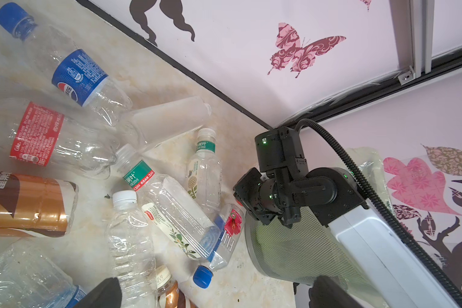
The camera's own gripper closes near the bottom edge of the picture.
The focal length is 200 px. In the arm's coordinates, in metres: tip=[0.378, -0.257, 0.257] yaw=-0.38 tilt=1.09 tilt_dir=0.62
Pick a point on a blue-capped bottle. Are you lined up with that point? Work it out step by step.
Blue-capped bottle: at (60, 59)
Going straight down, the gripper lands at: (71, 273)
Offset right in the image: about -0.073 m
Offset up in the image: about 0.224 m
Image right, in the arm's axes = (cos(yaw), sin(yaw)) = (cos(-0.38), sin(-0.38)) = (0.929, -0.371)
Image up, in the arm's axes = (-sin(yaw), cos(yaw)) = (0.371, 0.929)
Move = offset right * image right + offset up * image up = -0.073 * (0.929, -0.371) + 0.224 * (0.371, 0.929) = (0.015, 0.235) m
New position = tip + move = (0.378, -0.257) + (0.015, 0.235) = (0.393, -0.022) m
Distance to move = sqrt(0.015^2 + 0.235^2) = 0.235 m
Lined up (within 0.02 m)? 0.235 >= 0.02, so no
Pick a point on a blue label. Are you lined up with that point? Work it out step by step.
Blue label: at (79, 75)
Going straight down, the gripper lands at: (71, 273)
Offset right in the image: about -0.052 m (measured in the arm's xy plane; from this camera angle, the point appears right of the landing spot)
Offset up in the image: about 0.215 m
Image right, in the arm's axes = (cos(yaw), sin(yaw)) = (cos(-0.38), sin(-0.38)) = (0.929, -0.371)
Image up, in the arm's axes = (-sin(yaw), cos(yaw)) = (0.371, 0.929)
Move = offset right * image right + offset up * image up = -0.052 * (0.929, -0.371) + 0.215 * (0.371, 0.929) = (0.031, 0.219) m
New position = tip + move = (0.378, -0.257) + (0.031, 0.219) = (0.409, -0.038) m
Distance to move = sqrt(0.031^2 + 0.219^2) = 0.221 m
Lined up (within 0.02 m)? 0.221 >= 0.02, so no
